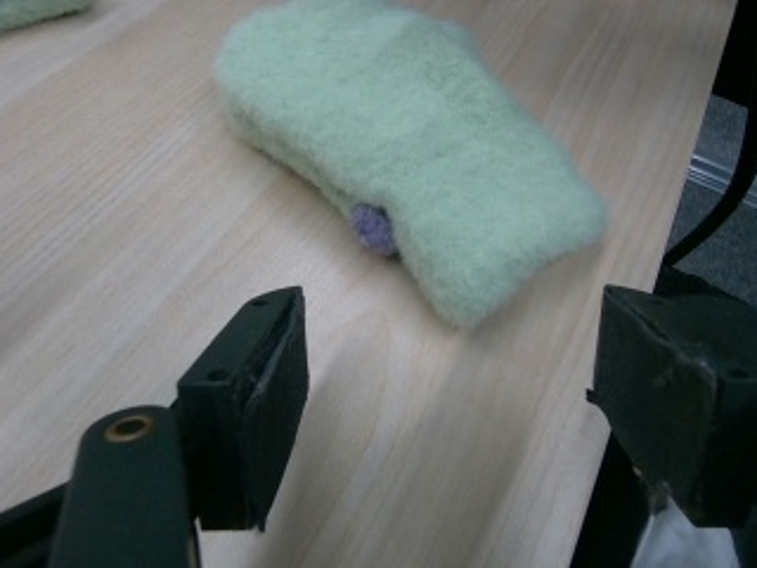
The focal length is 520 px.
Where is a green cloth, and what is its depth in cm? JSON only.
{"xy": [367, 100], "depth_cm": 13.3}
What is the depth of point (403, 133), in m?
0.128
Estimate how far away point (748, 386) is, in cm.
6.3
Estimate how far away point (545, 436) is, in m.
0.120
